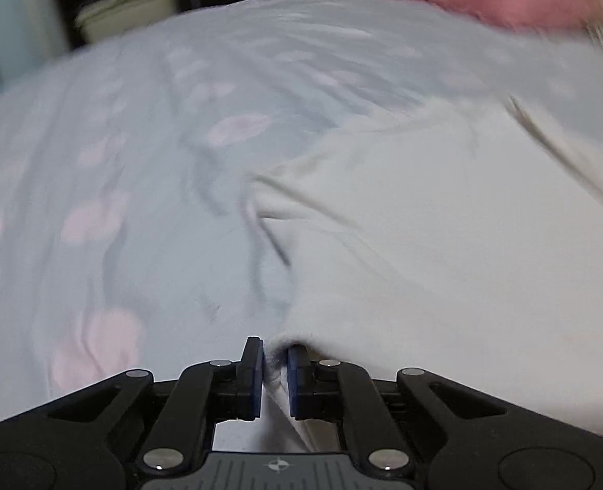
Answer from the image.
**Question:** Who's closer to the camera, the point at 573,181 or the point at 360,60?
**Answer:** point at 573,181

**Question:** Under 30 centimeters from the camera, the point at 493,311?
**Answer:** Yes

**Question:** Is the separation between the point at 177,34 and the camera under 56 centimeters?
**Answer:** No

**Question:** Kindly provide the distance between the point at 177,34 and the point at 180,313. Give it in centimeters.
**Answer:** 89.4

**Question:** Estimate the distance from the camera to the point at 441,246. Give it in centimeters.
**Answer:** 26.2

